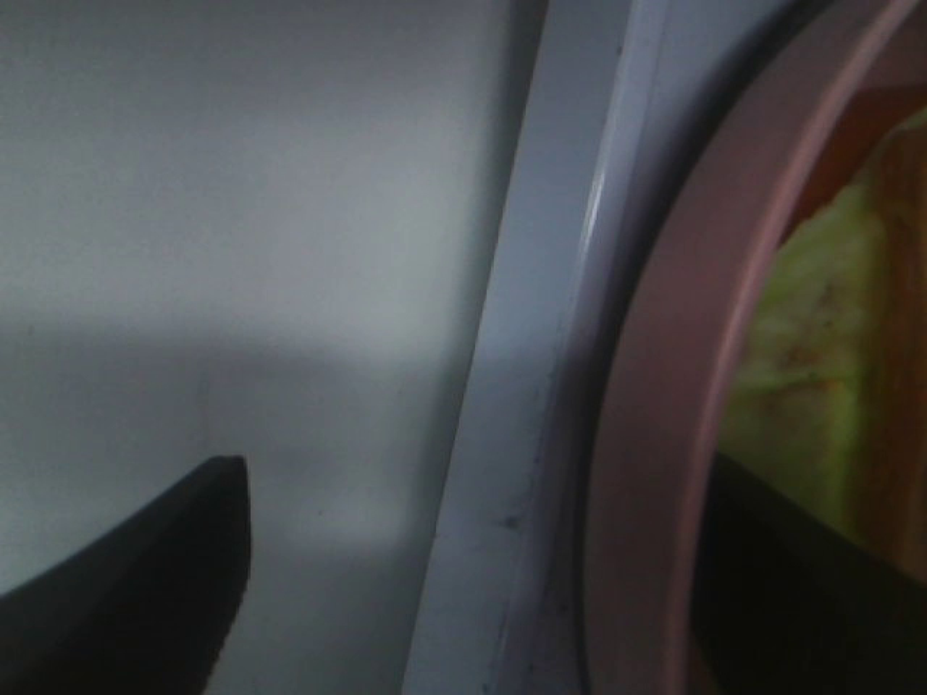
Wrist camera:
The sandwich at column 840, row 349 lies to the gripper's right.
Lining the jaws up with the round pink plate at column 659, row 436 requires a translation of 2.5 centimetres right and 2.5 centimetres up.
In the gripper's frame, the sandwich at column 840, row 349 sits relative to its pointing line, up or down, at 2.7 centimetres up.
